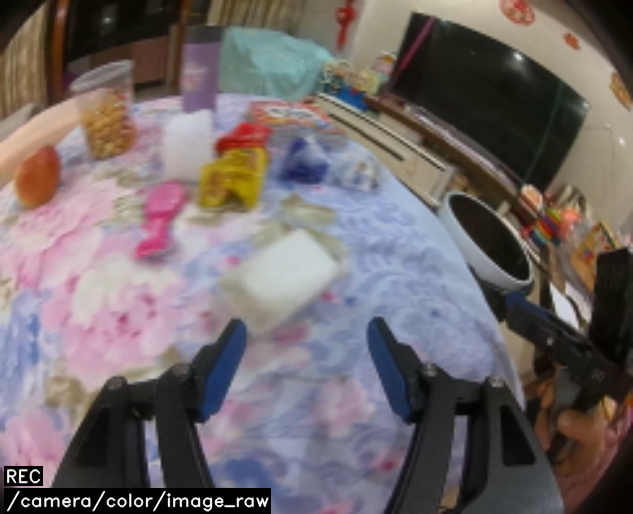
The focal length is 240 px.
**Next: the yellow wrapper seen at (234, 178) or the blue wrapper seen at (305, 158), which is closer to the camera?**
Of the yellow wrapper seen at (234, 178) and the blue wrapper seen at (305, 158), the lower depth value goes to the yellow wrapper.

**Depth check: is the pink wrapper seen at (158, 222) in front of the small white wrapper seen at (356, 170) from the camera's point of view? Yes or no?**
Yes

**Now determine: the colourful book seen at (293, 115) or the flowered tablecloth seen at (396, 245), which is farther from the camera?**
Of the colourful book seen at (293, 115) and the flowered tablecloth seen at (396, 245), the more distant from the viewpoint is the colourful book.

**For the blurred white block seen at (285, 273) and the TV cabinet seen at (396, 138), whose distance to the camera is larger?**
Of the blurred white block seen at (285, 273) and the TV cabinet seen at (396, 138), the more remote from the camera is the TV cabinet.

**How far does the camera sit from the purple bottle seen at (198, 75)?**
Looking through the camera, the purple bottle seen at (198, 75) is about 0.260 m away.

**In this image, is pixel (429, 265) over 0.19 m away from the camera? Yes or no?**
Yes

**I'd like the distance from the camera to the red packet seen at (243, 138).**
The range from the camera to the red packet seen at (243, 138) is 0.275 m.

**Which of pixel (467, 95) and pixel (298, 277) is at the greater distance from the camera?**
Looking at pixel (467, 95) and pixel (298, 277), the one further back is pixel (467, 95).

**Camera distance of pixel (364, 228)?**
The estimated depth of pixel (364, 228) from the camera is 0.259 m.

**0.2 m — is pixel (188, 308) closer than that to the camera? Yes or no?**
Yes

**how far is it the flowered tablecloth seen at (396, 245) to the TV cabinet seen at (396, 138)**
Measured point to point, the flowered tablecloth seen at (396, 245) and the TV cabinet seen at (396, 138) are 1.285 m apart.

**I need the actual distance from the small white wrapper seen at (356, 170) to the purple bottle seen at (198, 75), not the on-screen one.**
The purple bottle seen at (198, 75) lies at a distance from the small white wrapper seen at (356, 170) of about 0.278 m.

